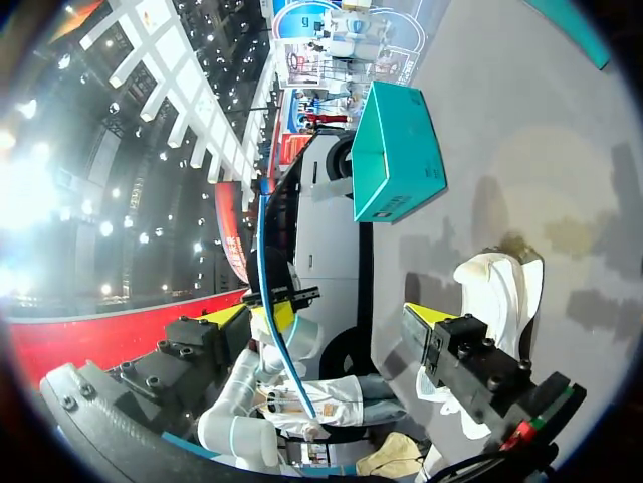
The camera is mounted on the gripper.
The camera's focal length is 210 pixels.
depth reading for the spot at (253,153):
7.01 m
distance from camera to the spot at (346,90):
5.14 m
the spot at (341,142) or the spot at (225,153) in front:
the spot at (341,142)
